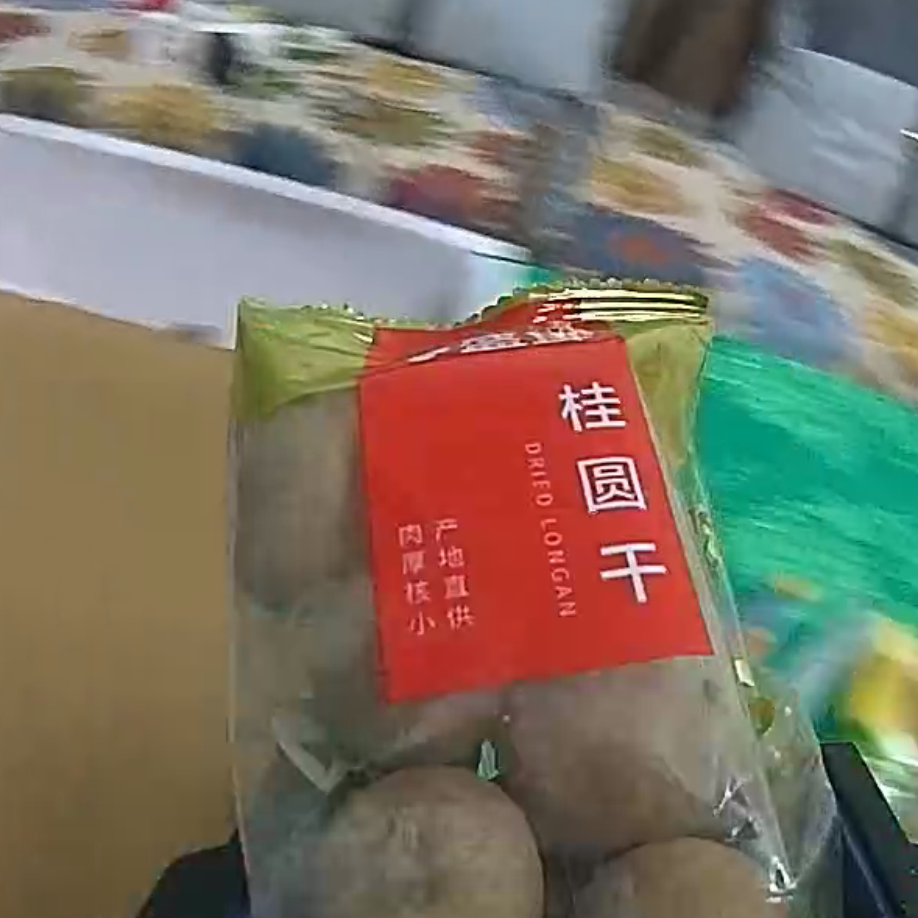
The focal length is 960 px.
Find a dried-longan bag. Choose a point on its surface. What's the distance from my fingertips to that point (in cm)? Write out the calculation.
Where the fingertips would meet: at (561, 765), depth ≈ 13.1 cm
Dried-longan bag: at (536, 834), depth ≈ 8.7 cm
Ahead = object depth − fingertip depth = 8.7 − 13.1 = -4.4 cm
Right of the fingertips ≈ -0.2 cm
Down from the fingertips ≈ -0.5 cm
Straight-line distance = √(ahead² + right² + down²) = √((-4.4)² + (-0.2)² + (-0.5)²) = 4.4 cm
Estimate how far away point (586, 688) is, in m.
0.093
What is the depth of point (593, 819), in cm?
8.8
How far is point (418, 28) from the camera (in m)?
1.201
